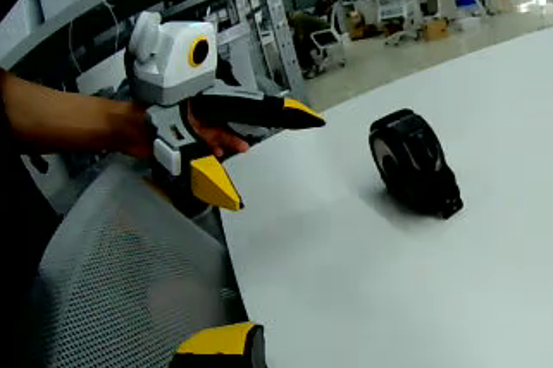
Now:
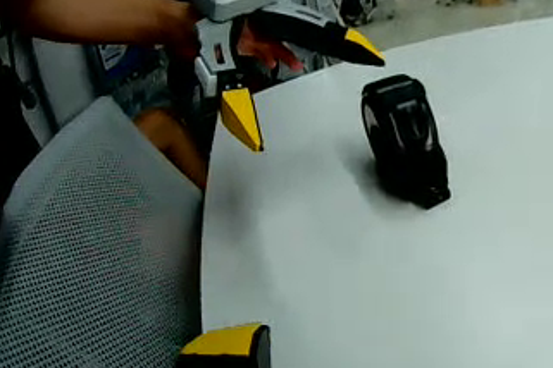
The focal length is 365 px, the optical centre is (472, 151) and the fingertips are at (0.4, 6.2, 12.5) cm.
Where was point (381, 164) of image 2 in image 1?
[395, 188]
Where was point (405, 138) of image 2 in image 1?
[420, 161]
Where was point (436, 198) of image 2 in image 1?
[452, 209]
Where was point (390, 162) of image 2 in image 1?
[407, 184]
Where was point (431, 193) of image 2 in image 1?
[447, 205]
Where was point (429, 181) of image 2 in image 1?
[444, 195]
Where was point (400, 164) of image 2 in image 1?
[416, 184]
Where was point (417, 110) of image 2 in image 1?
[427, 136]
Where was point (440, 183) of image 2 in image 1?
[453, 195]
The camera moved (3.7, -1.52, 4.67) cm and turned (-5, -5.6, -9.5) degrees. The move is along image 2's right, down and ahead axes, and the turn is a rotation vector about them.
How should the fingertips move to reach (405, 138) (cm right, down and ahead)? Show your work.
Same point in image 1: (420, 161)
Lens distortion: small
With the camera's turn undone = (420, 161) rotated by (5, 5.6, 9.5) degrees = (457, 124)
Parallax in x = 457 - 405 = 52 px
Pixels from centre = 457 - 472 = -15 px
Depth = (focal length * move right - pixels from centre * move ahead) / parallax = (365 * 3.7 - (-15) * 4.67) / 52 = (1350.5 - (-70.05)) / 52 = 1420.55 / 52 = 27.3 cm
Right of the camera = (x - centre x) * depth / focal length = (405 - 472) * 27.3 / 365 = -5.0 cm
Down from the camera = (y - centre y) * depth / focal length = (138 - 151) * 27.3 / 365 = -1.0 cm
Offset = (right, down, depth) - fingertips = (-5.0, -1.0, 27.3) - (0.4, 6.2, 12.5) = (-5.4, -7.2, 14.8) cm
Between the fingers? no
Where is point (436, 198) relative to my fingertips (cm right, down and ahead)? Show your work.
Same point in image 1: (452, 209)
Lens distortion: small
With the camera's turn undone = (452, 209) rotated by (5, 5.6, 9.5) degrees = (481, 176)
Parallax in x = 481 - 436 = 45 px
Pixels from centre = 481 - 472 = 9 px
Depth = (focal length * move right - pixels from centre * move ahead) / parallax = (365 * 3.7 - 9 * 4.67) / 45 = (1350.5 - 42.03) / 45 = 1308.47 / 45 = 29.1 cm
Right of the camera = (x - centre x) * depth / focal length = (436 - 472) * 29.1 / 365 = -2.9 cm
Down from the camera = (y - centre y) * depth / focal length = (198 - 151) * 29.1 / 365 = 3.7 cm
Offset = (right, down, depth) - fingertips = (-2.9, 3.7, 29.1) - (0.4, 6.2, 12.5) = (-3.3, -2.5, 16.6) cm
Between the fingers? no
